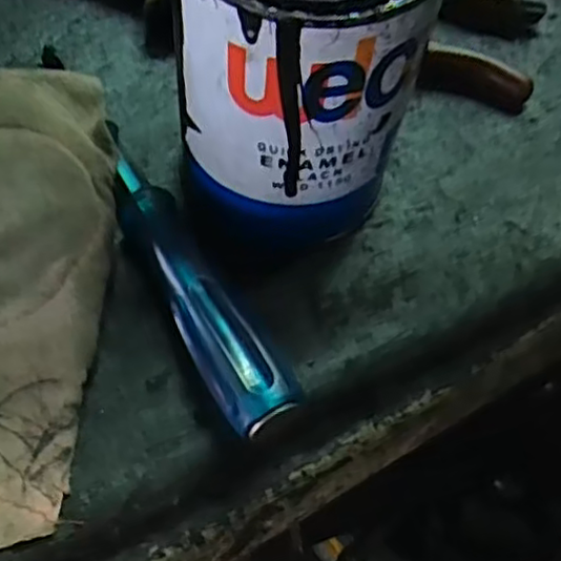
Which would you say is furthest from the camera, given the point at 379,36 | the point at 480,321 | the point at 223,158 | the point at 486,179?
the point at 486,179

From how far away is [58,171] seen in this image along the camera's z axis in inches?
10.27

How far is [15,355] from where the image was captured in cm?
24.6

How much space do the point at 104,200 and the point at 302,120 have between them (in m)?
0.08

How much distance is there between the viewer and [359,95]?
0.738 ft

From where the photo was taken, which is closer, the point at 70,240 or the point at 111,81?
the point at 70,240

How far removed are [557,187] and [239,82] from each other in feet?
0.51

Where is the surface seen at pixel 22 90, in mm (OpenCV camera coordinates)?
(-97, -69, 277)

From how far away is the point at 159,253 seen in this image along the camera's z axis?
0.852 feet

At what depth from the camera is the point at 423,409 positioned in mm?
288

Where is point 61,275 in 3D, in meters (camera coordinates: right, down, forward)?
(-0.078, -0.001, 0.252)

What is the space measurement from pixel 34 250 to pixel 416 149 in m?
0.17

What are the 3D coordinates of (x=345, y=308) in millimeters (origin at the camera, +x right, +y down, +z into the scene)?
(24, 12, 276)

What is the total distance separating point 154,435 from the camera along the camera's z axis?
0.24 metres

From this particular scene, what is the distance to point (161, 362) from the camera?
0.26 m

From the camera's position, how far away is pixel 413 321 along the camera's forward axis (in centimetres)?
27.1

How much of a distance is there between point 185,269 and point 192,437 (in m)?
0.06

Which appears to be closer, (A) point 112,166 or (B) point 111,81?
(A) point 112,166

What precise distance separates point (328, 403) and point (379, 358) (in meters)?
0.03

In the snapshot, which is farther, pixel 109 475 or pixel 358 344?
pixel 358 344

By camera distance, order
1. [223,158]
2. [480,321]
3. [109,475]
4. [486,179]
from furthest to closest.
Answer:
[486,179] > [480,321] > [223,158] > [109,475]

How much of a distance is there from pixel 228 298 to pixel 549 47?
0.684ft

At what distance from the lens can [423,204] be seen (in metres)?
0.30
